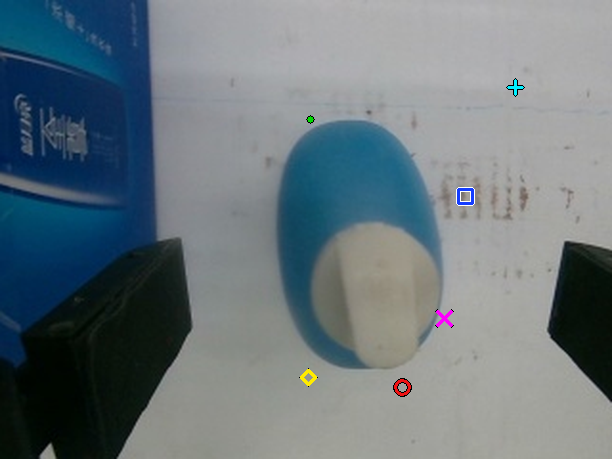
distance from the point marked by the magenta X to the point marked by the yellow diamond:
4.3 inches.
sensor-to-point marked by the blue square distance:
11.4 inches.
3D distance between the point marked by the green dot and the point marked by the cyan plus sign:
5.7 inches.
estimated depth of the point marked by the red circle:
12.0 inches.
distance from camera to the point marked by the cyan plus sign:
11.1 inches.
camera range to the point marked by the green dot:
11.2 inches.
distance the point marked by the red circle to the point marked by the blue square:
5.8 inches.
